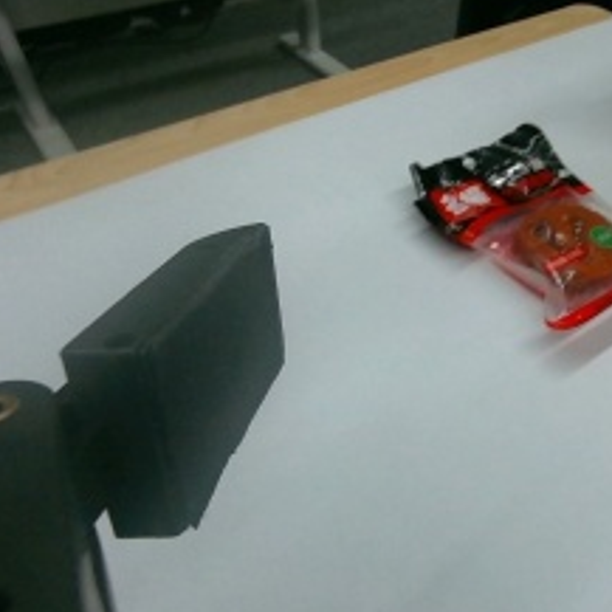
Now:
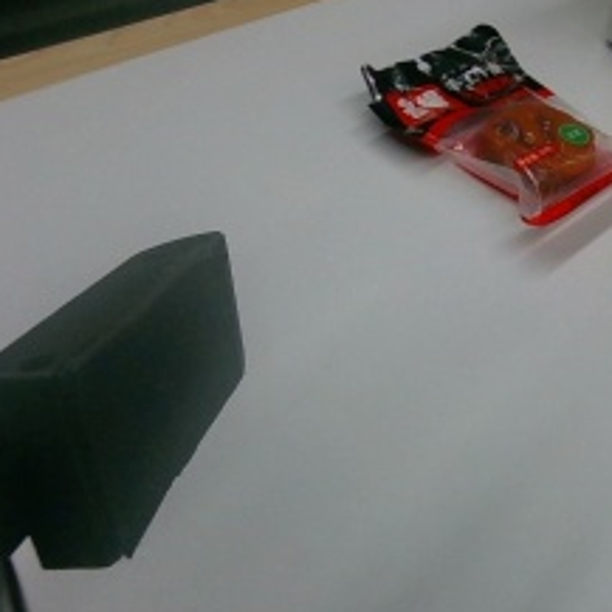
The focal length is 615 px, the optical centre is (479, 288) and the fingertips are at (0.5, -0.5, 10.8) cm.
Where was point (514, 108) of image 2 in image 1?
[550, 208]
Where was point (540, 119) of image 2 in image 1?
[573, 221]
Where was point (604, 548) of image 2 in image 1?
out of view
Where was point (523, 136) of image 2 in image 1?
[554, 239]
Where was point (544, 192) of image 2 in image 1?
[569, 295]
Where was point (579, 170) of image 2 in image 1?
[607, 273]
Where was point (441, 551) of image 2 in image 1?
out of view
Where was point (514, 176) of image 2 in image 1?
[543, 278]
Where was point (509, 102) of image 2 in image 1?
[546, 202]
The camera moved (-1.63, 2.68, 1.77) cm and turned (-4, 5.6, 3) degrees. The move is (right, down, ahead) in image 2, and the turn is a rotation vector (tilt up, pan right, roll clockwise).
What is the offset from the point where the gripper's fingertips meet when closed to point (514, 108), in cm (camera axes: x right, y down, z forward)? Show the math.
Same point in image 1: (550, 208)
Lens distortion: small
Corrected for the turn = (550, 208) rotated by (4, -5.6, -3) degrees = (485, 162)
Shift in y = 162 - 108 = 54 px
Pixels from centre = 162 - 288 = -126 px
Depth = (focal length · move down - pixels from centre · move ahead) / shift = (615 · 2.68 - (-126) · 1.77) / 54 = (1648.2 - (-223.02)) / 54 = 1871.22 / 54 = 34.7 cm
Right of the camera = (x - centre x) · depth / focal length = (514 - 479) · 34.7 / 615 = 2.0 cm
Down from the camera = (y - centre y) · depth / focal length = (108 - 288) · 34.7 / 615 = -10.2 cm
From the fingertips = (right, down, depth) - fingertips = (2.0, -10.2, 34.7) - (0.5, -0.5, 10.8) = (1.5, -9.7, 23.9) cm
Between the fingers? no
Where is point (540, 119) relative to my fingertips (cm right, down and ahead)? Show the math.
Same point in image 1: (573, 221)
Lens distortion: small
Corrected for the turn = (573, 221) rotated by (4, -5.6, -3) degrees = (508, 175)
Shift in y = 175 - 119 = 56 px
Pixels from centre = 175 - 288 = -113 px
Depth = (focal length · move down - pixels from centre · move ahead) / shift = (615 · 2.68 - (-113) · 1.77) / 56 = (1648.2 - (-200.01)) / 56 = 1848.21 / 56 = 33.0 cm
Right of the camera = (x - centre x) · depth / focal length = (540 - 479) · 33.0 / 615 = 3.3 cm
Down from the camera = (y - centre y) · depth / focal length = (119 - 288) · 33.0 / 615 = -9.1 cm
From the fingertips = (right, down, depth) - fingertips = (3.3, -9.1, 33.0) - (0.5, -0.5, 10.8) = (2.8, -8.6, 22.2) cm
Between the fingers? no
